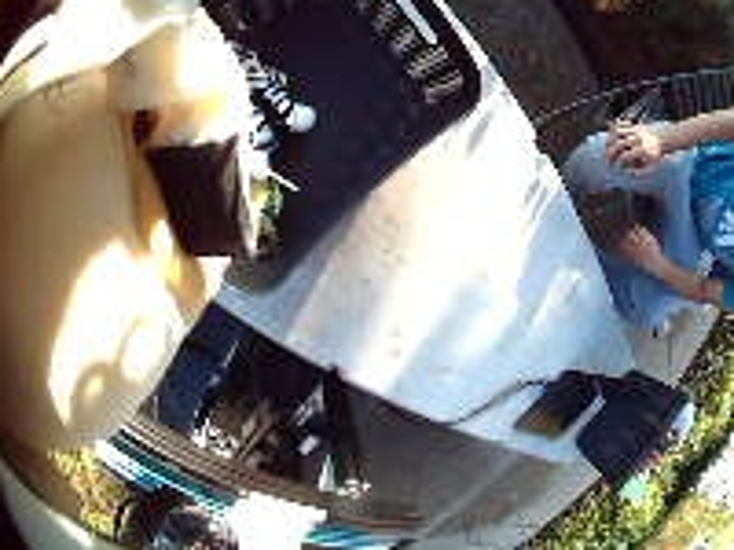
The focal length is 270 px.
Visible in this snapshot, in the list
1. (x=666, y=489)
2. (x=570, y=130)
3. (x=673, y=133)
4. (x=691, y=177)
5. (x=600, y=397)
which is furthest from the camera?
(x=666, y=489)

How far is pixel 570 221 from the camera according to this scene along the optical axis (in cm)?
50.1

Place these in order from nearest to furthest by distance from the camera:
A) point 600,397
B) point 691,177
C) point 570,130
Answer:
point 691,177, point 600,397, point 570,130

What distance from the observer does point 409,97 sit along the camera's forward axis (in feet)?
1.213

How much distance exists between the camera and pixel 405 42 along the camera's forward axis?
0.300 m

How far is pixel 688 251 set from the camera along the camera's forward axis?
0.451m

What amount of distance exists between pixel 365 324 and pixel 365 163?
0.268m

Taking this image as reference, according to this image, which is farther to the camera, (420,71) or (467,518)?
(467,518)

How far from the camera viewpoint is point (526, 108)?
2.863ft

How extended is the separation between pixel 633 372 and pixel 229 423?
136.7 centimetres

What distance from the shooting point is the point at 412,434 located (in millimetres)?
1300

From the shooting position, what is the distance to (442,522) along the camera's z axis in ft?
5.652

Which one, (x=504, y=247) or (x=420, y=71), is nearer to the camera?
(x=420, y=71)

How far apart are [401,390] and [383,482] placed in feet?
4.088

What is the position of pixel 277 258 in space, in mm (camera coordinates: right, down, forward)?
(-120, -21, 375)

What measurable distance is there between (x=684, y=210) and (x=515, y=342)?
650 millimetres

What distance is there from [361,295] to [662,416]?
1147 mm

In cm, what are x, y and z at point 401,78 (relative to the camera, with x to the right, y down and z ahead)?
(3.3, -29.1, 35.9)

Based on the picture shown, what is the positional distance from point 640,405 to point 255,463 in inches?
51.04

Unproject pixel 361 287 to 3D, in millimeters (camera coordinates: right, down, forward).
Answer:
(-10, 22, 467)

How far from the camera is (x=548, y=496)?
214.7 cm

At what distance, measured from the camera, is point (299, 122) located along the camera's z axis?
1.131 feet

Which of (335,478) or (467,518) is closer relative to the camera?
(335,478)
